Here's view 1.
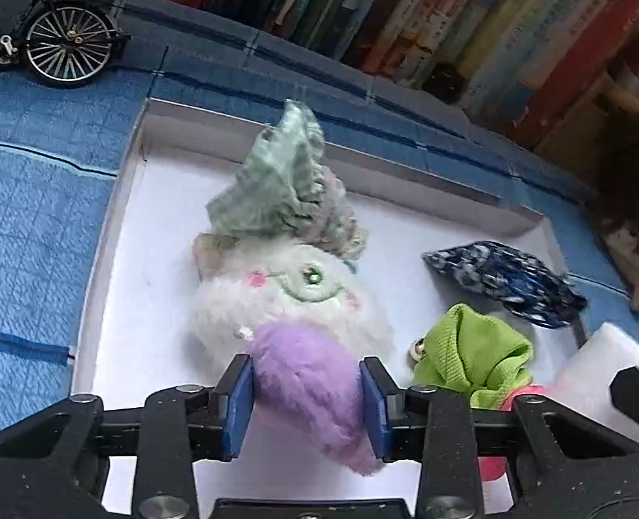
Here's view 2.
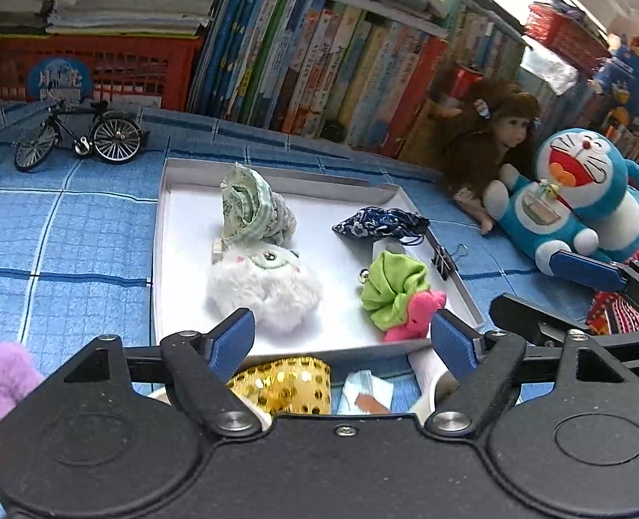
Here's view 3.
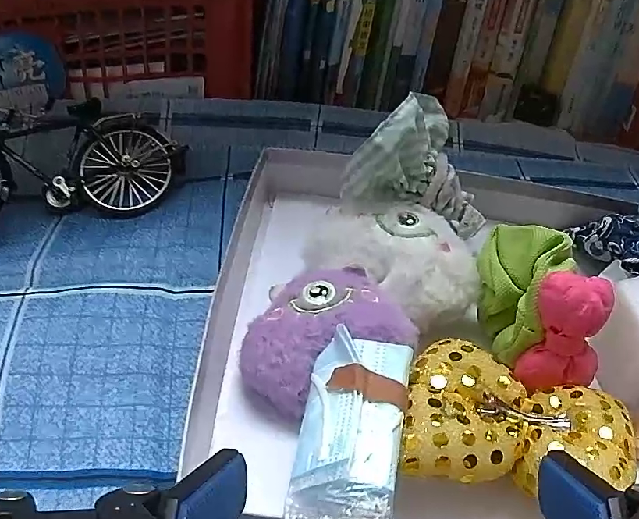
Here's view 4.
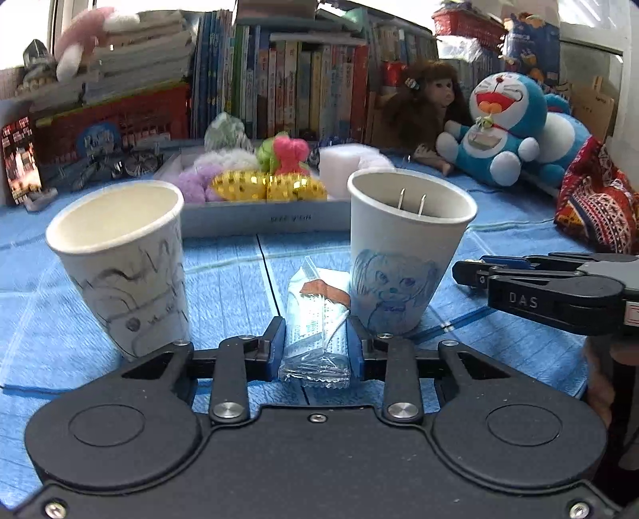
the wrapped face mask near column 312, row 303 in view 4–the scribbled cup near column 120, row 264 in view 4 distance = 9 centimetres
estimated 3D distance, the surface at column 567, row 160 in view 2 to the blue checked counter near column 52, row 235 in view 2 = 67 centimetres
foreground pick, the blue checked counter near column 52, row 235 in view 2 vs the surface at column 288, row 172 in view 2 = the blue checked counter near column 52, row 235 in view 2
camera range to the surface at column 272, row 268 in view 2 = 30 centimetres
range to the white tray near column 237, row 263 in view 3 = 30 centimetres
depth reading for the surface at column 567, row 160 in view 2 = 46 centimetres
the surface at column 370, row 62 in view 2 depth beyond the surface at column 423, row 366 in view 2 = 21 centimetres
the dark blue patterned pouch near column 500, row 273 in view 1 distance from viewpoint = 27 centimetres
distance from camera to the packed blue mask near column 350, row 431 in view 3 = 21 centimetres
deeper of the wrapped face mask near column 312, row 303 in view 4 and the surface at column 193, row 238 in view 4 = the surface at column 193, row 238 in view 4
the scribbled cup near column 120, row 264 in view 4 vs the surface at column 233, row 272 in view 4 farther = the surface at column 233, row 272 in view 4
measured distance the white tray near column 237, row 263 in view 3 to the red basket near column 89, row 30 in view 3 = 21 centimetres
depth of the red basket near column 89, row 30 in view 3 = 36 centimetres
